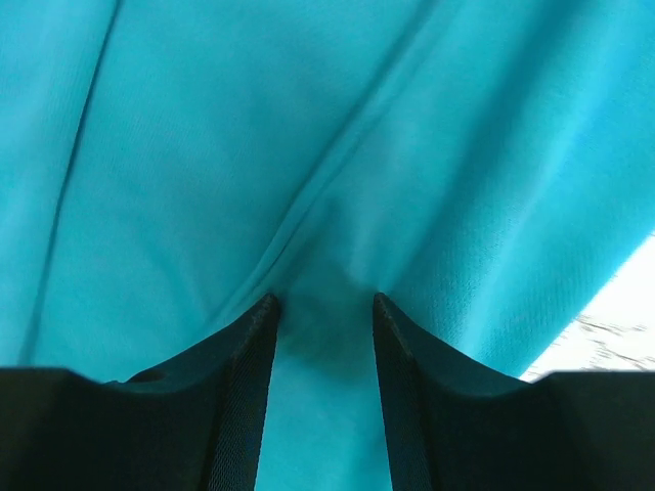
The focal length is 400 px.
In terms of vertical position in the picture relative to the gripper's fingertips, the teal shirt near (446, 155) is further up.
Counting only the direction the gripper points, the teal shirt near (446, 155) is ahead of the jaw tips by 1 inch.
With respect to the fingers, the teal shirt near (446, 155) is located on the right.
